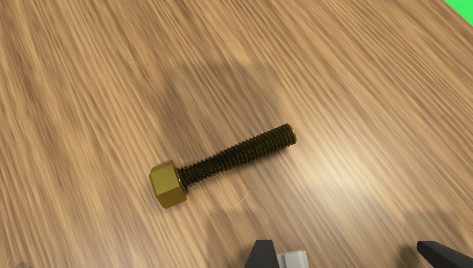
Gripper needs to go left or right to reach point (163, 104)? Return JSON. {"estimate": "left"}
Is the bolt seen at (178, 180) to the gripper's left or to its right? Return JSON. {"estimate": "left"}
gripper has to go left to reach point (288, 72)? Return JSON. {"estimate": true}
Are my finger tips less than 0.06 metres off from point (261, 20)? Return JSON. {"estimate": false}
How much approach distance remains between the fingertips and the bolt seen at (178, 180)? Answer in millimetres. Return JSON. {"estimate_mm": 5}
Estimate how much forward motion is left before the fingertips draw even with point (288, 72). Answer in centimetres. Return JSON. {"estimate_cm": 4.5}
